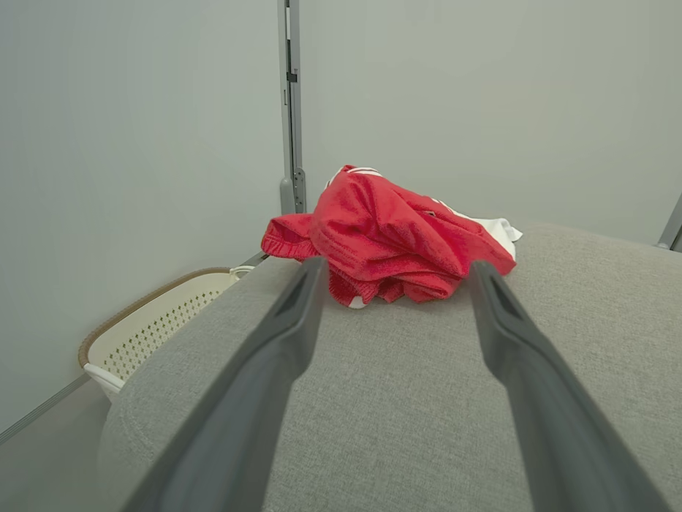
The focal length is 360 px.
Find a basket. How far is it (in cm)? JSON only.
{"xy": [115, 348], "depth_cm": 53.8}
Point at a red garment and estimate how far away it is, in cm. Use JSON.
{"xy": [398, 246], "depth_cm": 31.0}
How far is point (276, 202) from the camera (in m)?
0.942
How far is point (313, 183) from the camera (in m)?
1.083
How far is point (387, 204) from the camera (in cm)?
30.0
